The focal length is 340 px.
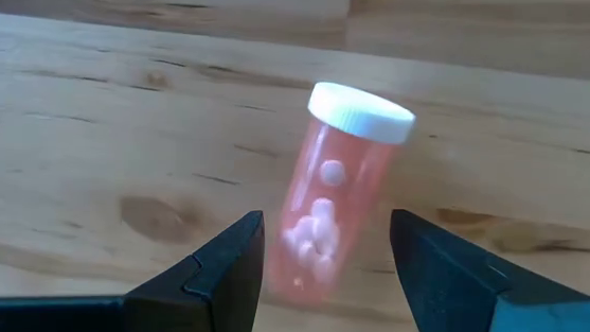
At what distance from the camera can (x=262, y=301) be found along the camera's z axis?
13.2cm

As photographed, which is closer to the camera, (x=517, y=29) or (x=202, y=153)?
(x=517, y=29)

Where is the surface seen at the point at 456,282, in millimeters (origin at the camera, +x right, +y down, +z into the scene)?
(34, 24, 71)

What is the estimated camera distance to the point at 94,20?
0.349 ft

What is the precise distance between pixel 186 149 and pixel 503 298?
0.318 feet

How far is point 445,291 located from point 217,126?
80 mm

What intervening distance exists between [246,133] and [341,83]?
34 millimetres

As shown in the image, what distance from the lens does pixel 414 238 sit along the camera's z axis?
0.289ft

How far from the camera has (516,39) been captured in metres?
0.094

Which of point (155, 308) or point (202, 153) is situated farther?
point (202, 153)

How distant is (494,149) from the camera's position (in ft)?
0.341

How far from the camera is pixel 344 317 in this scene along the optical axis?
5.11 inches

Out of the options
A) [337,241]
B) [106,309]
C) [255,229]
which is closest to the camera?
[106,309]

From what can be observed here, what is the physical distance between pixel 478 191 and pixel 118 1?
126mm

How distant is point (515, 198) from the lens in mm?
108

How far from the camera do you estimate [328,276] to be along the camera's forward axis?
11.8 cm

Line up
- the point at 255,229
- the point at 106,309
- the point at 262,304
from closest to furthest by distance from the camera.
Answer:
the point at 106,309 → the point at 255,229 → the point at 262,304

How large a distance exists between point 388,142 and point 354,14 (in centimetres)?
3.8

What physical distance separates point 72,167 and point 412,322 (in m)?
0.137

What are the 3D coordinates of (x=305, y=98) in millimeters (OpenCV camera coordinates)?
(3, -21, 106)

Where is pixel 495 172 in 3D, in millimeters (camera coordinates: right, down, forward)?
(63, 2, 106)

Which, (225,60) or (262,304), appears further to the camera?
(262,304)

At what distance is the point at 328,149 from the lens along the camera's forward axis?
0.336 ft
